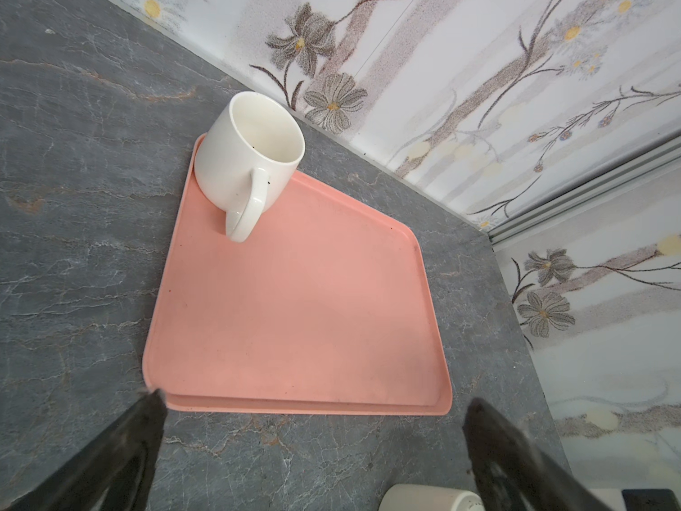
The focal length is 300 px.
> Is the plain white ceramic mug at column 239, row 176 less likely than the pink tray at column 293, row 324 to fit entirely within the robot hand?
no
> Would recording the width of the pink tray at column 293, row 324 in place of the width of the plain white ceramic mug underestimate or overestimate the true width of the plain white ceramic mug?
overestimate
